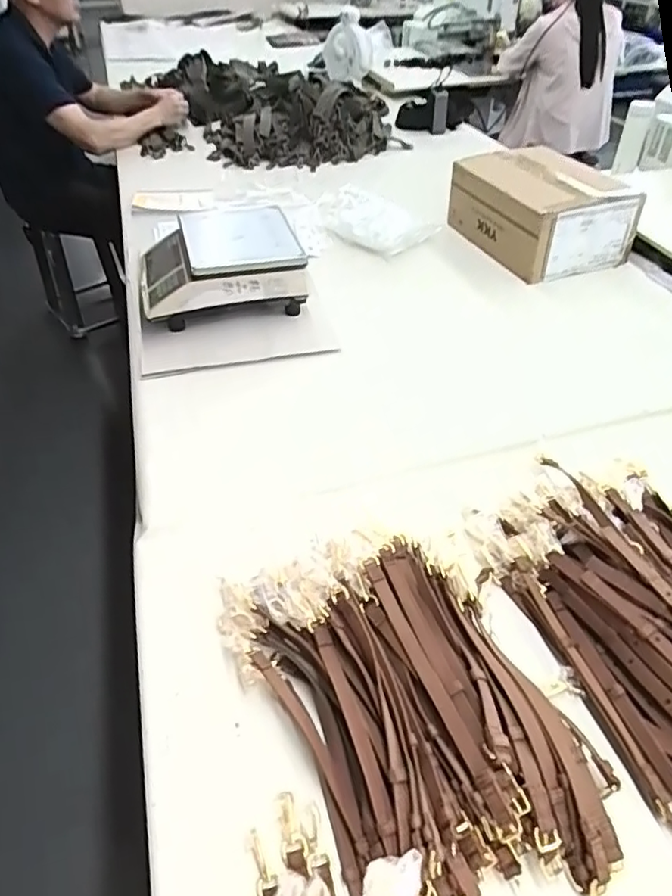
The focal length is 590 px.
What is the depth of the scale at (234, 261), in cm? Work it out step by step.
Opposite edges: (140, 265), (307, 265)
Physical size ~ 33.3 cm
Apparent size = 307 - 140 = 167 px
Depth = focal length * physical size / apparent size = 590 * 33.3 / 167 = 117.6 cm
